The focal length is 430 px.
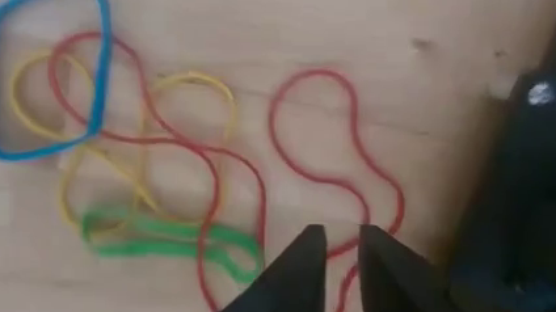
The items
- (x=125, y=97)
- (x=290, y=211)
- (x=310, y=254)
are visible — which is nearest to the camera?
(x=310, y=254)

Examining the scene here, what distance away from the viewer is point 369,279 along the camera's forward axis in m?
0.095

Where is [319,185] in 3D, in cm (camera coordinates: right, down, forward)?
(1.8, 1.2, 17.9)

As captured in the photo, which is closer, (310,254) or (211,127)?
(310,254)

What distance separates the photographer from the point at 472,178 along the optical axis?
187mm

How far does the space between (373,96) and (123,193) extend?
0.347 feet

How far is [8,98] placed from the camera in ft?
0.510

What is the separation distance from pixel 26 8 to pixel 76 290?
4.37 inches

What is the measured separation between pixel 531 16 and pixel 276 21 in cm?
10.4

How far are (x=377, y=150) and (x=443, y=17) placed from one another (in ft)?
0.191

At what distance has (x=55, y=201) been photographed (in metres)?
0.169

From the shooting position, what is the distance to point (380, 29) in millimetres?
162

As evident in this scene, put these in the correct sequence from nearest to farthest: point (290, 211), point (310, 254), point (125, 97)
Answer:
point (310, 254) → point (125, 97) → point (290, 211)

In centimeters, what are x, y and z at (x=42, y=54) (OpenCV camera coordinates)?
(-8.1, -3.5, 15.2)

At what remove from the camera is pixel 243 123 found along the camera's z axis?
0.167 meters

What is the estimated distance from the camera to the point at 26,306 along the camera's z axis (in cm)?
18.1

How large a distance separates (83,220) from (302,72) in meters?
0.104

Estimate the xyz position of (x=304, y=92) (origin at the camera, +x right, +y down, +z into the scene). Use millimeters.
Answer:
(11, -25, 167)

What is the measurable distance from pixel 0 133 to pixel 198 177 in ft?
0.236

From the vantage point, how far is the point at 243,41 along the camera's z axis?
158 mm

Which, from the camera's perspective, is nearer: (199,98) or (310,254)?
(310,254)

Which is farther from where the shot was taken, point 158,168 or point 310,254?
point 158,168

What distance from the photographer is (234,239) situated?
182mm
